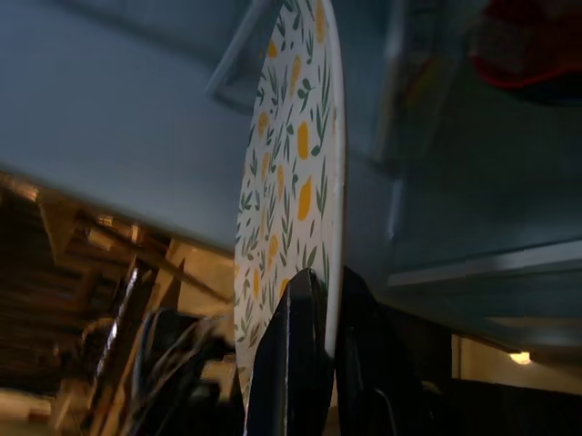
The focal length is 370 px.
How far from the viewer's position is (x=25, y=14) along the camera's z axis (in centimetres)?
27.4

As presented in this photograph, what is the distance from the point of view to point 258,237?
189mm

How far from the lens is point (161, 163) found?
0.295 m

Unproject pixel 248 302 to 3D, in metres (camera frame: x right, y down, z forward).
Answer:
(-0.023, 0.049, 0.200)

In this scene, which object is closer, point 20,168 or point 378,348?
point 378,348

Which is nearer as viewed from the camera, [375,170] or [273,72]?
[273,72]

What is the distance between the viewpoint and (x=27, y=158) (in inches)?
9.90

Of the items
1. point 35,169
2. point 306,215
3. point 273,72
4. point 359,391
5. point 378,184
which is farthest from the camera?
point 378,184

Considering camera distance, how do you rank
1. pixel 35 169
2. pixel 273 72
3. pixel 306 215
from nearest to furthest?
pixel 306 215 < pixel 273 72 < pixel 35 169

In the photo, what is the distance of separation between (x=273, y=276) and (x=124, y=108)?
213 millimetres

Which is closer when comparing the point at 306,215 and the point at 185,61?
the point at 306,215

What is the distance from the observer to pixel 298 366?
0.228 feet

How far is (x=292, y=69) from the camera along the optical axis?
0.152 meters

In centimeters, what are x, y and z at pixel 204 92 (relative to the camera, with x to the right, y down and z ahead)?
(-7.6, -10.6, 32.6)

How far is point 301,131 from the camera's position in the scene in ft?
0.441

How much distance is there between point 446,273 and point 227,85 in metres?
0.264

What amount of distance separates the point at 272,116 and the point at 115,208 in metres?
0.157

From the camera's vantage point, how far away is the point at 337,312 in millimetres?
75

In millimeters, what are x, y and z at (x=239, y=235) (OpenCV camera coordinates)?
(-32, 15, 231)

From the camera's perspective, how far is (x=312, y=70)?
0.128m

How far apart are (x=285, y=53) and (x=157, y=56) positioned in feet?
0.654

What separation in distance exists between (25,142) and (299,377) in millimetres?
273

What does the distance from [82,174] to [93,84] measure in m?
0.074
